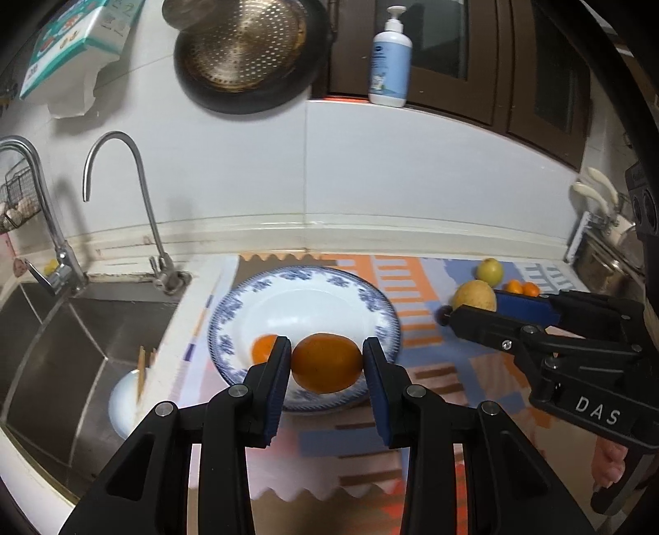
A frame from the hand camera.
Prompt: The surface at (356, 423) vs the blue-and-white plate near (363, 296): is the first one nearer the camera?
Response: yes

Prompt: Report the depth value at the tan fruit near (474, 295). Use a full sentence.
Response: The tan fruit near (474, 295) has a depth from the camera of 28.5 cm.

Prompt: I need to know which is nearer the camera, the surface at (276, 153) or the surface at (373, 363). Use a full sentence.
Response: Between the surface at (276, 153) and the surface at (373, 363), the lens is nearest to the surface at (373, 363).

Prompt: Depth order question: does the surface at (449, 110) come after the surface at (261, 380) going away from the camera?
Response: yes

Prompt: Let me know the depth of the surface at (300, 365). Use a full sentence.
Response: Along the camera's viewing axis, the surface at (300, 365) is 11.3 cm out.

Prompt: For this image, determine the depth of the surface at (270, 359). Use a full sentence.
Response: The estimated depth of the surface at (270, 359) from the camera is 9.8 cm.

Prompt: Distance between the blue-and-white plate near (363, 296) and the tan fruit near (474, 295) please
Use a full sentence.
Response: The distance of the blue-and-white plate near (363, 296) from the tan fruit near (474, 295) is about 14.8 cm.

